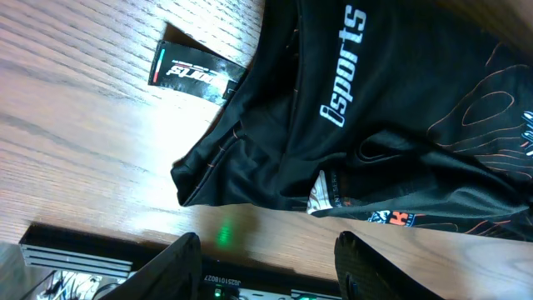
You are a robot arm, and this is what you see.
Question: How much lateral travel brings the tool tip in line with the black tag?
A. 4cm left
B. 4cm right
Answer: A. 4cm left

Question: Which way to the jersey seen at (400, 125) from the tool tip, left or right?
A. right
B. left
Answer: A. right

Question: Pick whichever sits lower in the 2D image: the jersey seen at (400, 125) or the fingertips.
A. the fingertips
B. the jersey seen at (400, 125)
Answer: A. the fingertips

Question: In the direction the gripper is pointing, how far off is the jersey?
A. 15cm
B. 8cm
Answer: B. 8cm

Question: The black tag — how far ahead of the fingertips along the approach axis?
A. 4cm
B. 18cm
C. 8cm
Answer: C. 8cm

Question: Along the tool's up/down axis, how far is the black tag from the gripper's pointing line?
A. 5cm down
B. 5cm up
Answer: B. 5cm up

